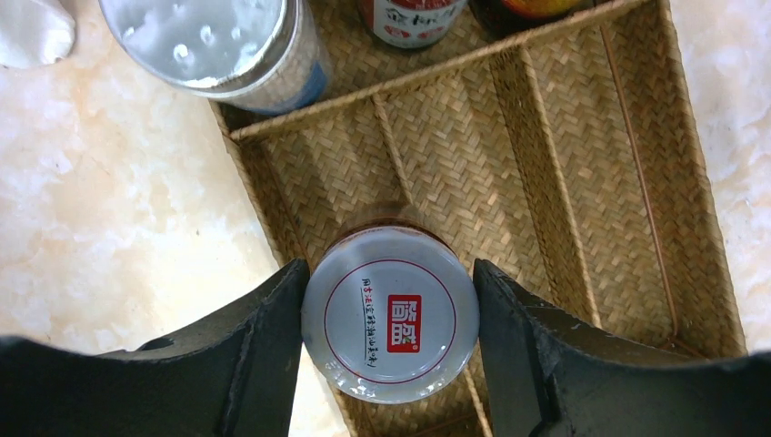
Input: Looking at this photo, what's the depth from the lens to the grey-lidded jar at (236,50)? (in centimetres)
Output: 12.0 cm
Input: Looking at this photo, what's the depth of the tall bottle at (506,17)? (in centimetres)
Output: 23.4 cm
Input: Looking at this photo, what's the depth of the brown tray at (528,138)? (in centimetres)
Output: 24.8 cm
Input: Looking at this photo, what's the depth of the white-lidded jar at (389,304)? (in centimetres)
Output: 12.7 cm
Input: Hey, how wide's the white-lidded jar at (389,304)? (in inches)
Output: 2.3 in
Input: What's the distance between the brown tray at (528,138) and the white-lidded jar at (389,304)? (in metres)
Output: 0.169 m
